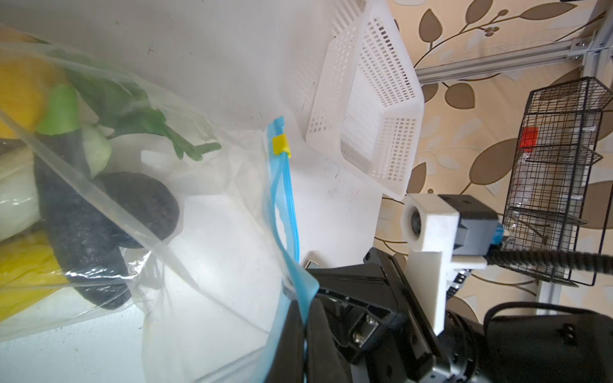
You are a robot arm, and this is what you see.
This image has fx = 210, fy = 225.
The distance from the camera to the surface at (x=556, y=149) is 45.2 centimetres.
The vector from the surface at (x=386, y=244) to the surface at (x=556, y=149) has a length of 46.7 centimetres.
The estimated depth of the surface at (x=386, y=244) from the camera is 74.8 centimetres.
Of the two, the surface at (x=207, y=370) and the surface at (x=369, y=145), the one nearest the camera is the surface at (x=207, y=370).
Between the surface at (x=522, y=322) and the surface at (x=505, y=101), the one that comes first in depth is the surface at (x=522, y=322).
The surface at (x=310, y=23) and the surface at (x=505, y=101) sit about 59.0 centimetres from each other.
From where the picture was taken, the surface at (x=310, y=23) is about 37.6 centimetres away.
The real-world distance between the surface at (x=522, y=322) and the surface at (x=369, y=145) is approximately 47.9 centimetres.
